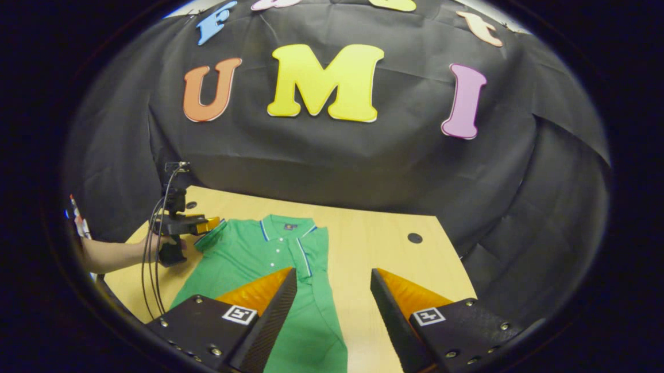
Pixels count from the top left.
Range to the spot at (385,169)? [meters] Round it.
About 0.59 m.
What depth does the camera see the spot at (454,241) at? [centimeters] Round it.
About 71 cm.
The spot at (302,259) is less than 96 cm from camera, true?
Yes.
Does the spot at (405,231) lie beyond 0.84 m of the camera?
No.
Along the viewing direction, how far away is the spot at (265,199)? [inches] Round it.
About 27 in.
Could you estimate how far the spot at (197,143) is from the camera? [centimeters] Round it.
About 60 cm.
